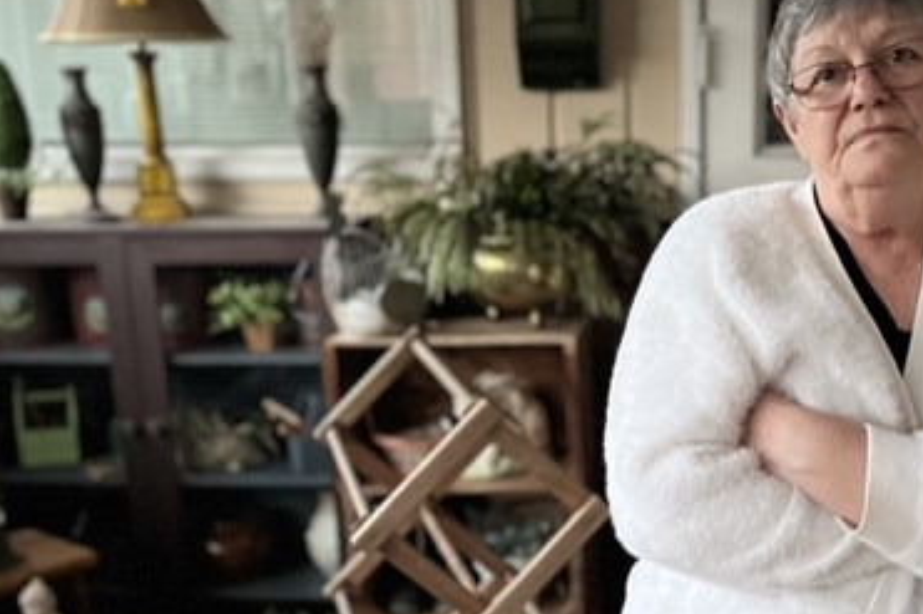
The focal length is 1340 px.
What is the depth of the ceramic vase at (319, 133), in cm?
272.3
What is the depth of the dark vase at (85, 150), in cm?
275.6
